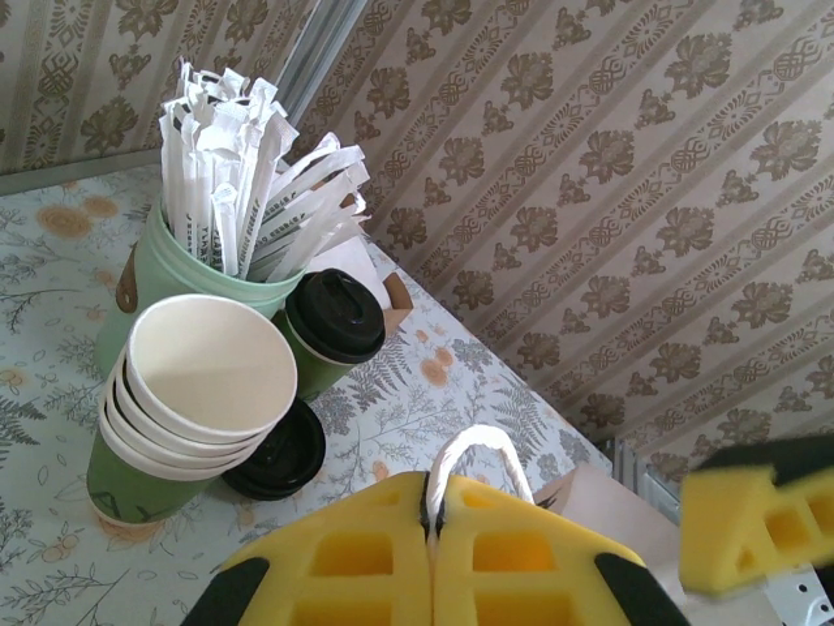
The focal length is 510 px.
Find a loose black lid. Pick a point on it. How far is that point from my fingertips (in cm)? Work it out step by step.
Where the fingertips would meet: at (431, 499), depth ≈ 9.4 cm
Loose black lid: at (274, 450), depth ≈ 40.5 cm
Forward = object depth − fingertip depth = 40.5 − 9.4 = 31.1 cm
Right of the fingertips ≈ -11.9 cm
Down from the fingertips ≈ 7.5 cm
Total distance = √(forward² + right² + down²) = √(31.1² + (-11.9)² + 7.5²) = 34.1 cm
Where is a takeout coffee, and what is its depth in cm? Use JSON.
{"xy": [335, 322], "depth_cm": 39.0}
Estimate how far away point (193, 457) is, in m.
0.26
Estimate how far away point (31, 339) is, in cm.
36.6
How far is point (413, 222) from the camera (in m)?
0.78
